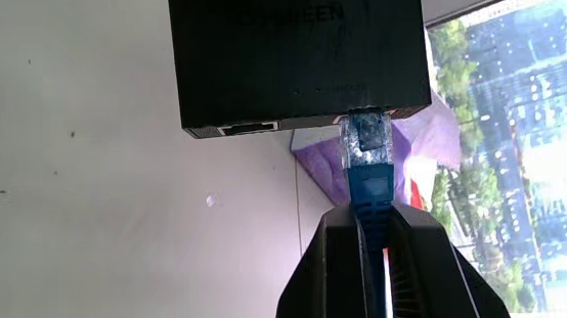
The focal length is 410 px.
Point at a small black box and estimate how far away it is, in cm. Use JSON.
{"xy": [297, 36], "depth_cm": 8.5}
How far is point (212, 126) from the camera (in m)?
0.085
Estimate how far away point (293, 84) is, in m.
0.085
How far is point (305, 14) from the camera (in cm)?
8.5
